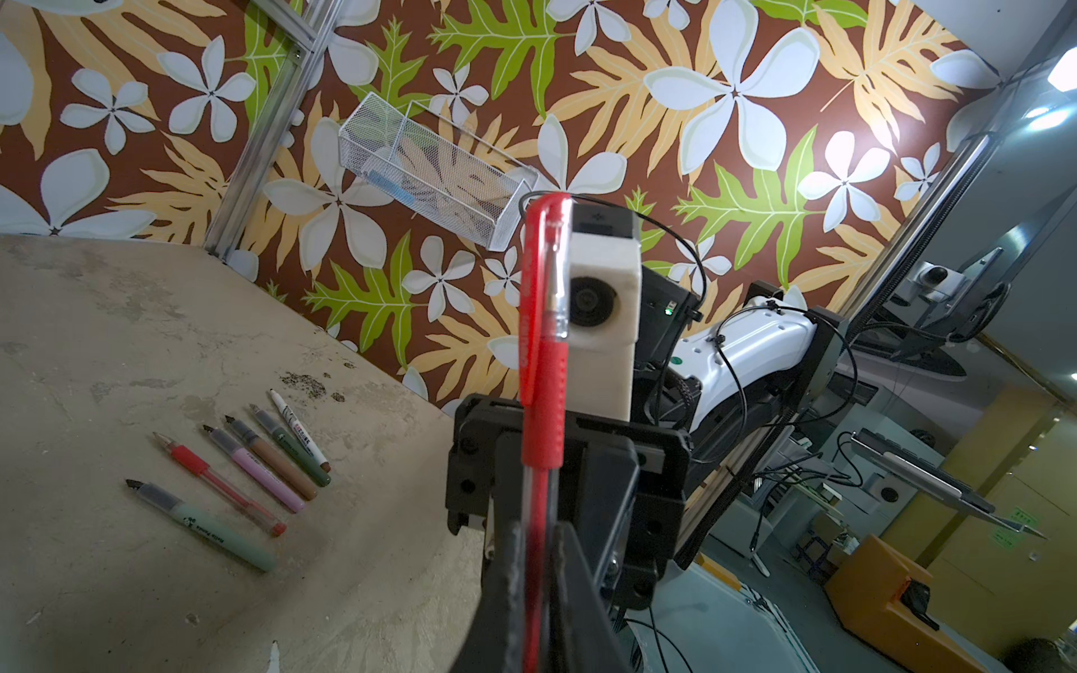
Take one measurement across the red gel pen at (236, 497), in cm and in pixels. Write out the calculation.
Actual size ≈ 13.8 cm
Edges: (153, 432), (282, 533)
Apparent size = sqrt((282 - 153)^2 + (533 - 432)^2) = 164 px
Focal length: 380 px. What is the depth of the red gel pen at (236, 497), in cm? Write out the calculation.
Distance = focal length * actual size / apparent size = 380 * 13.8 / 164 = 32.0 cm
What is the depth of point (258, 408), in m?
0.416
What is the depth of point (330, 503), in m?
0.374
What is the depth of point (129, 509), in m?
0.271
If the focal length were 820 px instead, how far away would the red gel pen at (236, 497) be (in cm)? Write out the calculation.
Distance = focal length * actual size / apparent size = 820 * 13.8 / 164 = 69.0 cm
